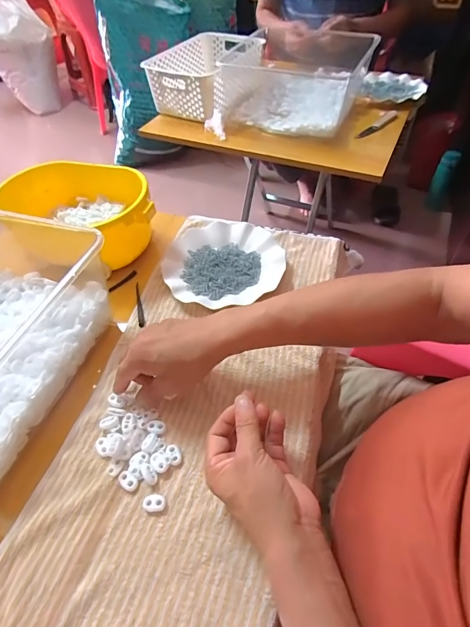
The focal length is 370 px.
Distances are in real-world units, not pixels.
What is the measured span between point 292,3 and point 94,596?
1575mm

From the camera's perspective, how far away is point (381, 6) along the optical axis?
119.2 centimetres

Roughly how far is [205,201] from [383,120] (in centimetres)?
98.2

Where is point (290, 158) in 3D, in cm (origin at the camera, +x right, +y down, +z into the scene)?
(12.1, -33.7, 80.4)

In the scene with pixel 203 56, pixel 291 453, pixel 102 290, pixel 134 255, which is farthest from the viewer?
pixel 203 56

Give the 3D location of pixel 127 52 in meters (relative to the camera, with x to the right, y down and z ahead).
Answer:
(-0.425, -1.028, 1.453)

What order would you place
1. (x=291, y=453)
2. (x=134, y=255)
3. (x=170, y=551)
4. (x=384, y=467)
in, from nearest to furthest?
1. (x=384, y=467)
2. (x=170, y=551)
3. (x=291, y=453)
4. (x=134, y=255)

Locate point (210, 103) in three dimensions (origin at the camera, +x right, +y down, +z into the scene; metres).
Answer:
(-0.060, -0.505, 0.887)

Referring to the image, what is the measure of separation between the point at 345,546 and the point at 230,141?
2.719 feet

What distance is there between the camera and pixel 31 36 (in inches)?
81.52

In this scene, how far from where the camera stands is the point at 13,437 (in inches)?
14.97

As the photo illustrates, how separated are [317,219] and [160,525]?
130.8 centimetres

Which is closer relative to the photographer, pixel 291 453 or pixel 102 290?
pixel 291 453

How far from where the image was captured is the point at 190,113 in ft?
3.052

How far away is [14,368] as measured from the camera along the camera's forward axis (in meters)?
0.419

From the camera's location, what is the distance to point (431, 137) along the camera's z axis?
153.7 centimetres

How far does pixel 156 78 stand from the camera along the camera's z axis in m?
0.900

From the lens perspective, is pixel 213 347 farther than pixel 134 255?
No

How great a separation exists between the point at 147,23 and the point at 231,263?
1.317 meters

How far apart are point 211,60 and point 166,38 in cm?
53.0

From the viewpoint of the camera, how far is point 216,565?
1.101 ft

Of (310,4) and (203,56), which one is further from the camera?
(310,4)

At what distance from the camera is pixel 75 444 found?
0.412 metres
